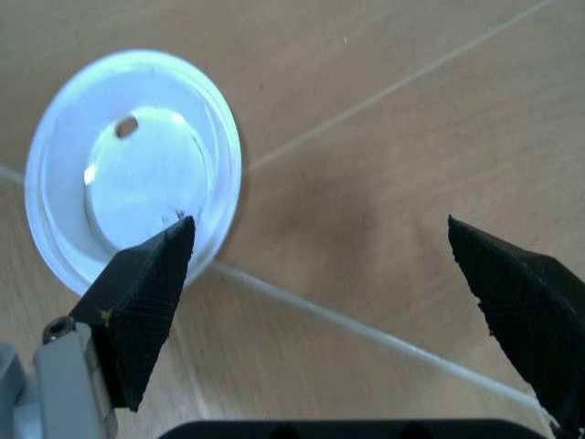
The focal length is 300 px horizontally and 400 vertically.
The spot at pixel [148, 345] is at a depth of 8.5 centimeters.
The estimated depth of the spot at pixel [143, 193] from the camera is 16.2 centimeters.
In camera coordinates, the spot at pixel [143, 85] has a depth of 16.6 centimeters.
